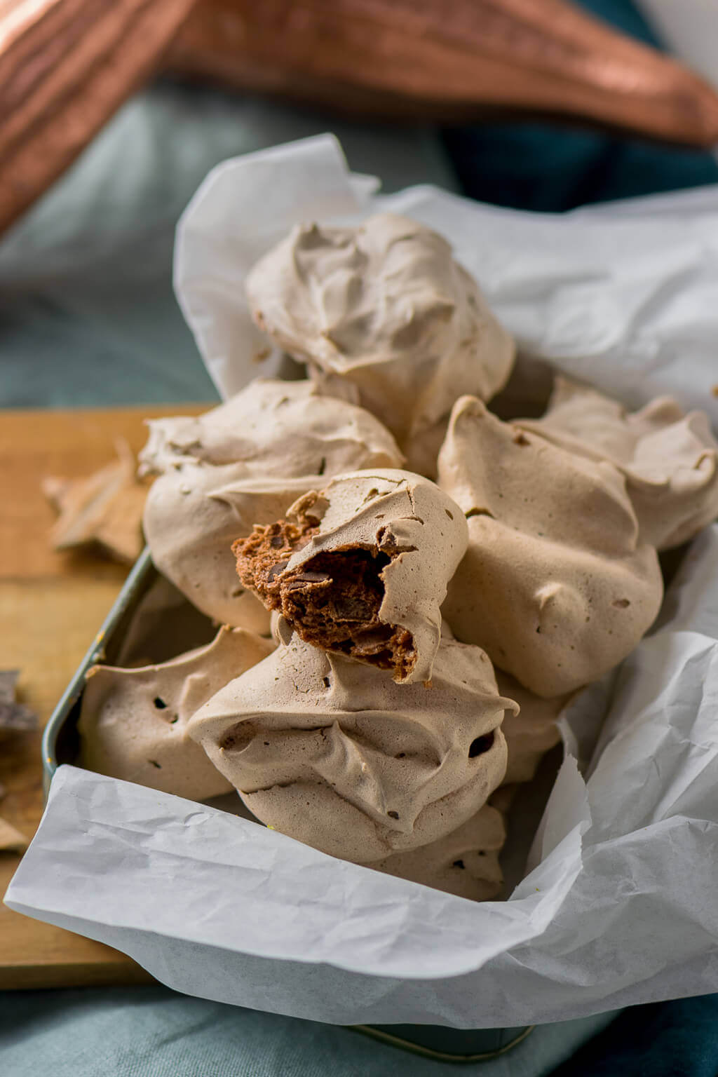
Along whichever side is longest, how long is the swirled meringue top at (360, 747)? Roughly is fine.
It's 61 mm long.
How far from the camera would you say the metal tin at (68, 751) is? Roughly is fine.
Depth: 331 mm.
